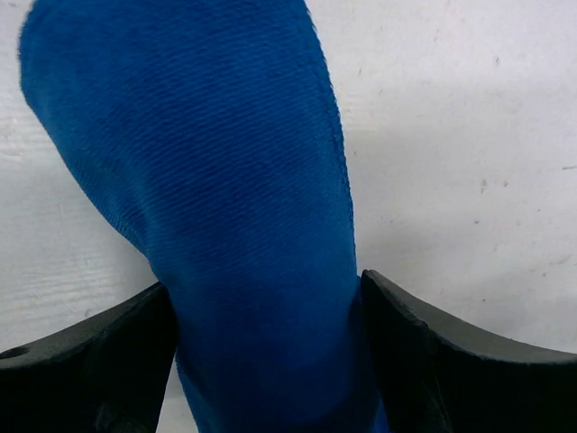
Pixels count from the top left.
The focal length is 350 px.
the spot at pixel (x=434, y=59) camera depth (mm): 175
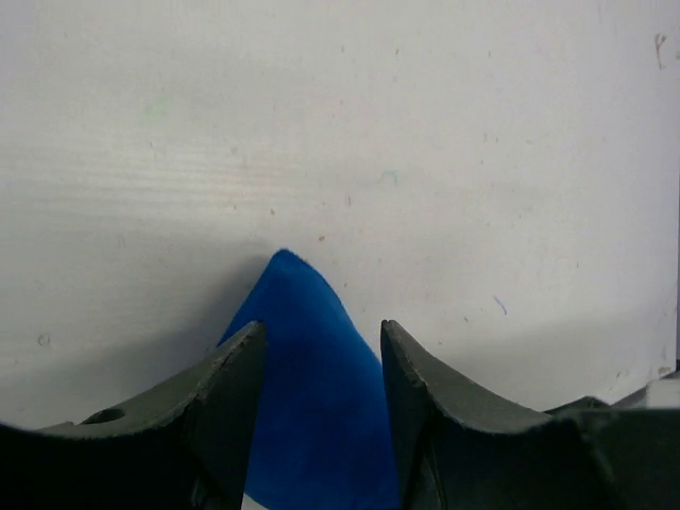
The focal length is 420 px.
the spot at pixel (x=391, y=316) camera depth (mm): 267
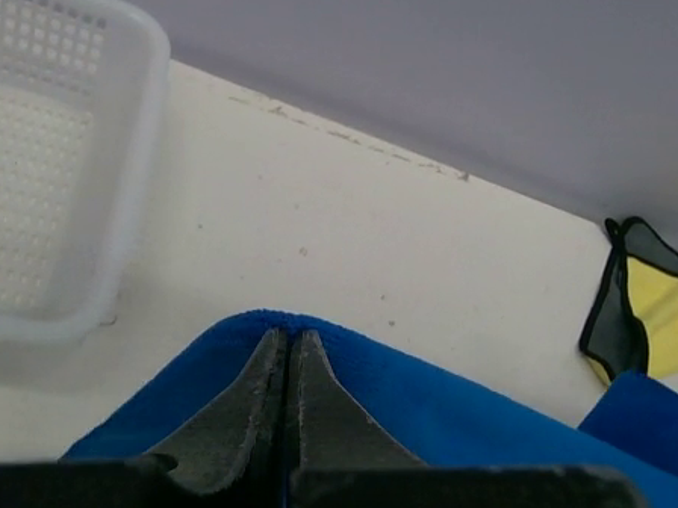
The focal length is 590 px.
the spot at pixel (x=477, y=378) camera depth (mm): 586
